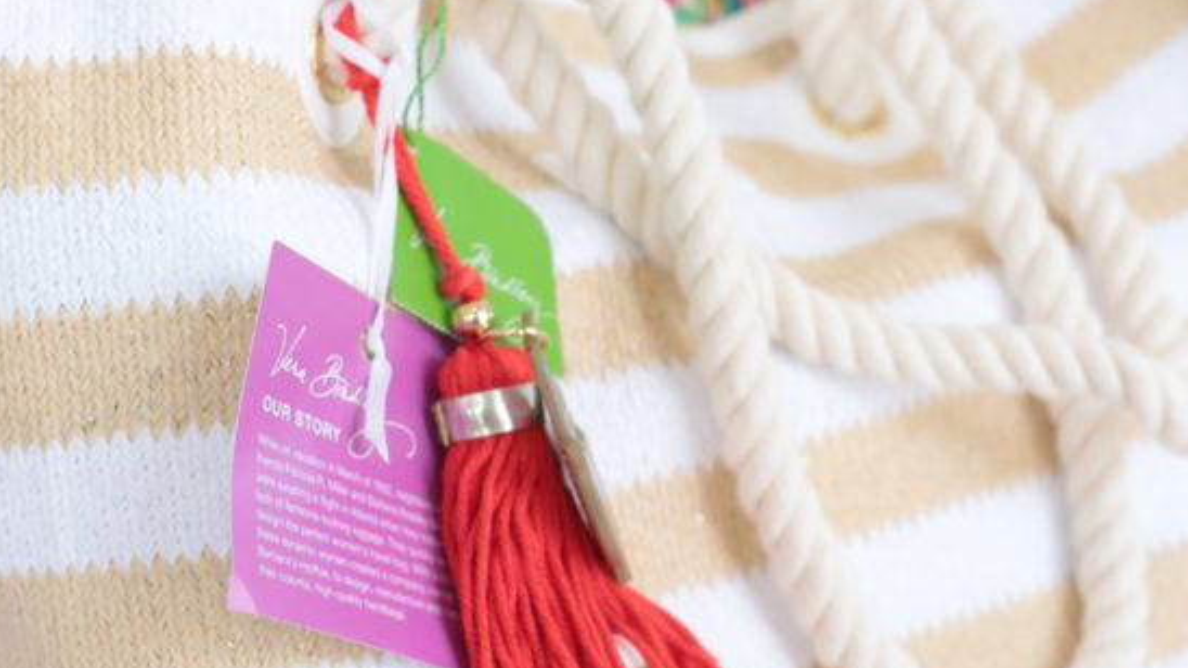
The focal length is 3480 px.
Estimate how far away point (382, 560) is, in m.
0.785
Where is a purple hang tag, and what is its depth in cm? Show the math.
Position in the image: (334, 478)
Opposite edges: (282, 243), (369, 645)
Apparent size = sqrt((369 - 282)**2 + (645 - 243)**2) = 411 px
Actual size ~ 9.2 cm
Distance from the camera = focal length * actual size / apparent size = 3480 * 9.2 / 411 = 77.9 cm
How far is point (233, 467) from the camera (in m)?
0.764
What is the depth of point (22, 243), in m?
0.788
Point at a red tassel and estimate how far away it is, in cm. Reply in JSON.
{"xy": [543, 573], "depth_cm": 78.5}
